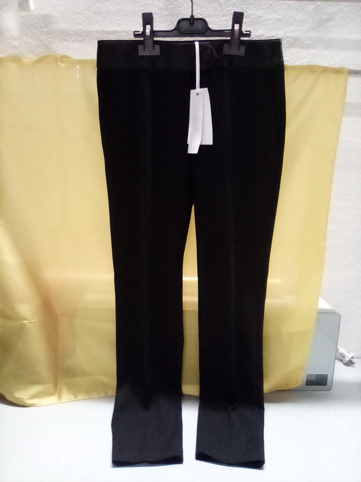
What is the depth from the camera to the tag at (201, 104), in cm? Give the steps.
Opposite edges: (197, 41), (197, 153)
True size across the line of sight ≈ 21.5 cm
Apparent size = 153 - 41 = 112 px
Focal length ≈ 390 px
Distance from the camera = focal length × true size / apparent size = 390 × 21.5 / 112 = 74.9 cm
